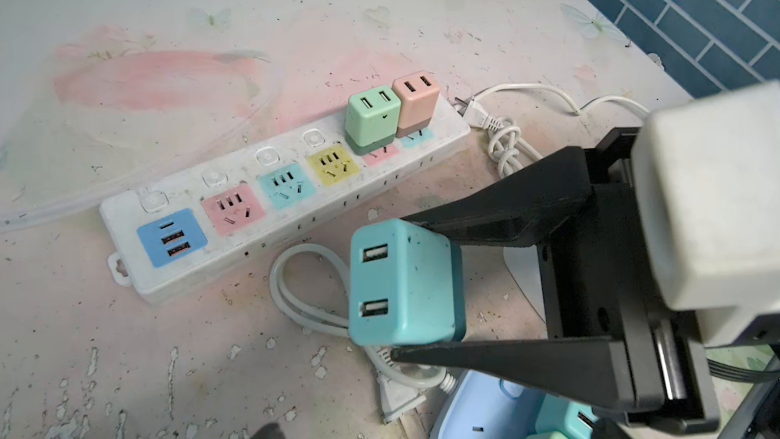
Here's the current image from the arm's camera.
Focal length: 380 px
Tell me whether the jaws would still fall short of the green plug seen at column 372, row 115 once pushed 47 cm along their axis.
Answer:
No
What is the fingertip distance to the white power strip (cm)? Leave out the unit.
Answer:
24.8
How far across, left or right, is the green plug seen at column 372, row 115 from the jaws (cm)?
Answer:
left 5.2
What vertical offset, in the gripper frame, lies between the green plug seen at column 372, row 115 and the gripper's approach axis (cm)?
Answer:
up 1.2
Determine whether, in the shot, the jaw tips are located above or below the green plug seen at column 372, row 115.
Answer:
Below
